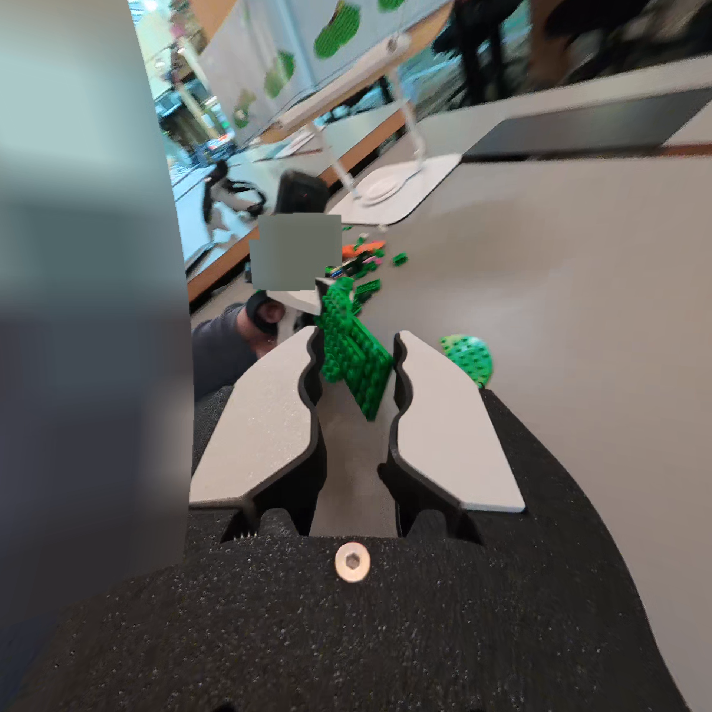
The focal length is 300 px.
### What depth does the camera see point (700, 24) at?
121.5 cm

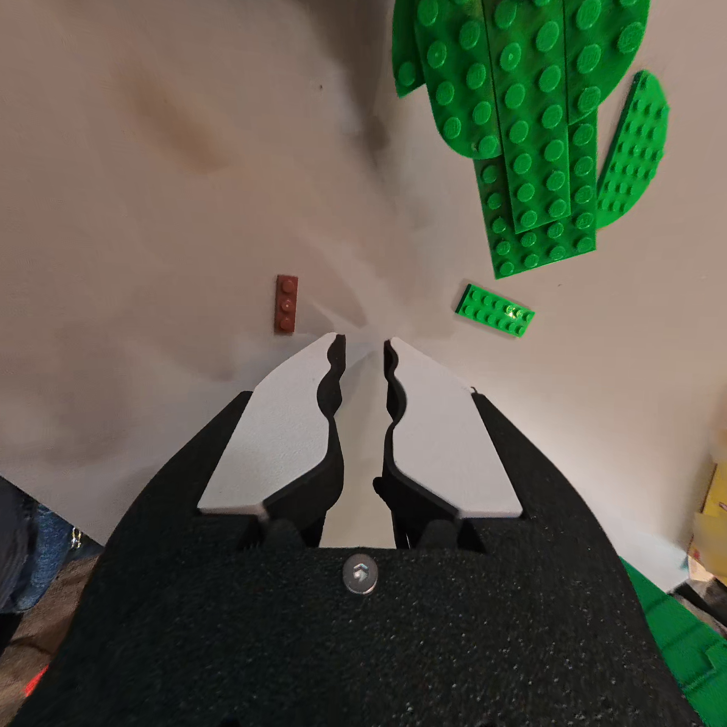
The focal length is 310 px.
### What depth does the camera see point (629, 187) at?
15.5 cm

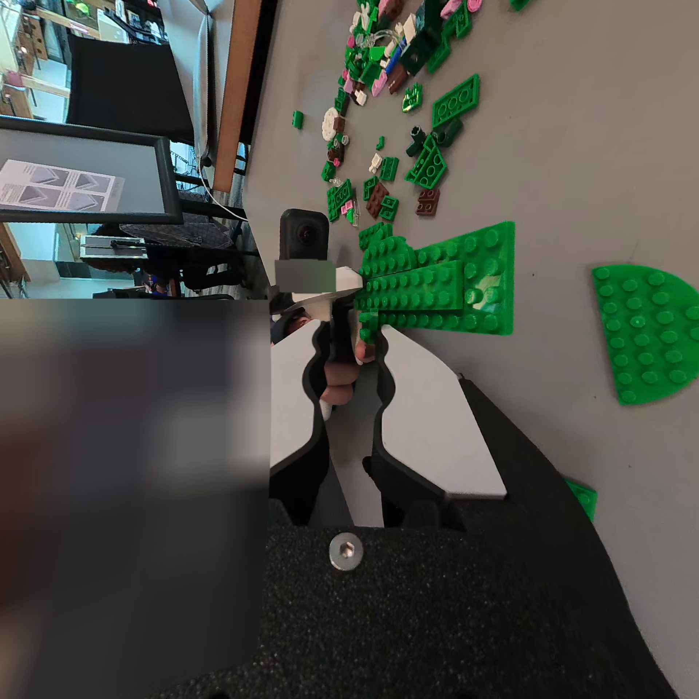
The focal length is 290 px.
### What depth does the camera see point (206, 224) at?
175.4 cm

